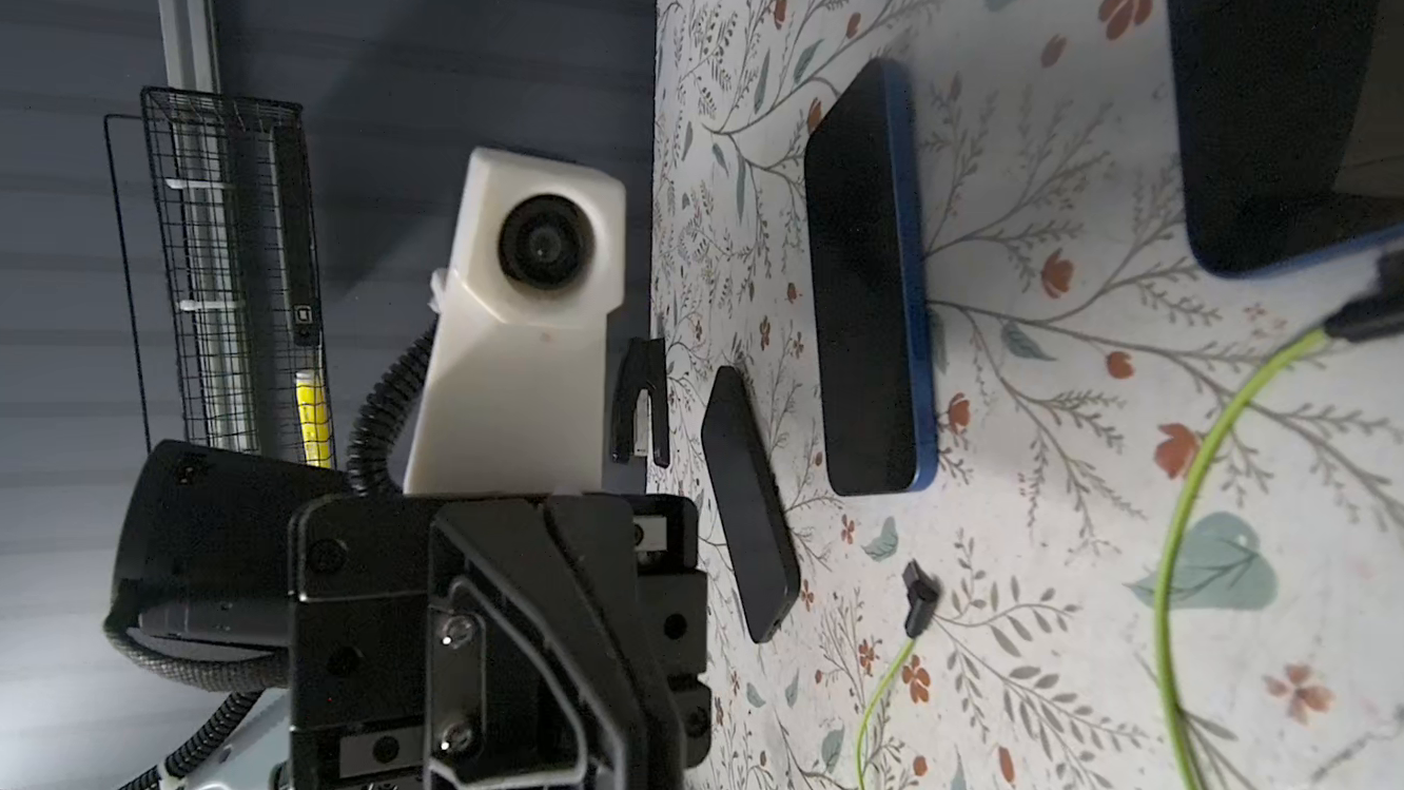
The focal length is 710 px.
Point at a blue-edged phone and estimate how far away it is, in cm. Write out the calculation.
Pixel: (868, 284)
Endpoints: (853, 81), (884, 493)
Apparent span = √((884 − 853)² + (493 − 81)²) = 413 px
Real span ≈ 14.6 cm
Depth = focal length × real span / apparent span = 710 × 14.6 / 413 = 25.1 cm
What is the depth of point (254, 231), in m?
0.566
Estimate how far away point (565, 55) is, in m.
0.644
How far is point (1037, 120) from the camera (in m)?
0.191
